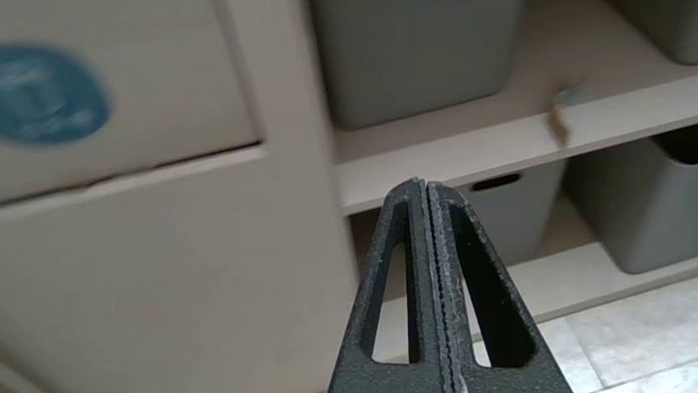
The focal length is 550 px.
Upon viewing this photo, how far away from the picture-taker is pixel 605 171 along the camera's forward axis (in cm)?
93.4

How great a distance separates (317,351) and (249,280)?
0.730 feet

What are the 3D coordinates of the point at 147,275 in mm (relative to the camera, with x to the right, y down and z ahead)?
(-217, 85, 607)

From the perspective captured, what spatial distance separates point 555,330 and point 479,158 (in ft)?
1.524

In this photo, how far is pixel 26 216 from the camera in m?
0.509

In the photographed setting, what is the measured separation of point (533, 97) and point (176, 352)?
0.570 metres

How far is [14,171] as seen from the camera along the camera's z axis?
488 mm

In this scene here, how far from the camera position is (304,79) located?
0.470 metres

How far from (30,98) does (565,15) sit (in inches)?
28.14

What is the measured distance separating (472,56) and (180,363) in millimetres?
548

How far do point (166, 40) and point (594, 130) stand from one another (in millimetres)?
501

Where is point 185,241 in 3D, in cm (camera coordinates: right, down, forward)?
(-16.9, 4.6, 58.2)

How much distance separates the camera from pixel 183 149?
1.680ft

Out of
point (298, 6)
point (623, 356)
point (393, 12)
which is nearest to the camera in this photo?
point (298, 6)

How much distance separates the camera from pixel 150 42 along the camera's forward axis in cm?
42.2

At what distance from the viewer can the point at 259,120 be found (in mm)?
493

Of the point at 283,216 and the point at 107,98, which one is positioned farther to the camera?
the point at 283,216

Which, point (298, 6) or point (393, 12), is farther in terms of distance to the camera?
point (393, 12)

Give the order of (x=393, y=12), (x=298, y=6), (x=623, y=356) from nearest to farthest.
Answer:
(x=298, y=6) < (x=393, y=12) < (x=623, y=356)

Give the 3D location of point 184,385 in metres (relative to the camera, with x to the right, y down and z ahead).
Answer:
(-0.236, 0.271, 0.799)

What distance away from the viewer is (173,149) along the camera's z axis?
1.672 ft

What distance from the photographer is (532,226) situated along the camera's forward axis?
3.054 feet
